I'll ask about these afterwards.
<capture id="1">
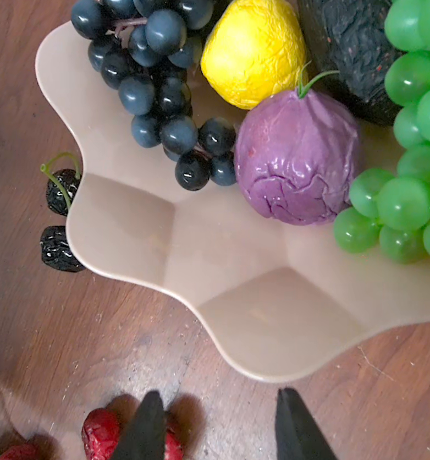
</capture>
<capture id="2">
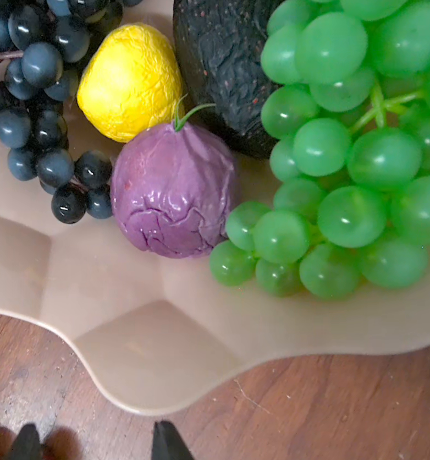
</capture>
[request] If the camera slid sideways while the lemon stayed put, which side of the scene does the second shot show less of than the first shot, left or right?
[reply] Left.
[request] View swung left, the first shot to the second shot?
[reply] No.
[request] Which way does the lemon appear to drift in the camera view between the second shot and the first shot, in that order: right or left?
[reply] Right.
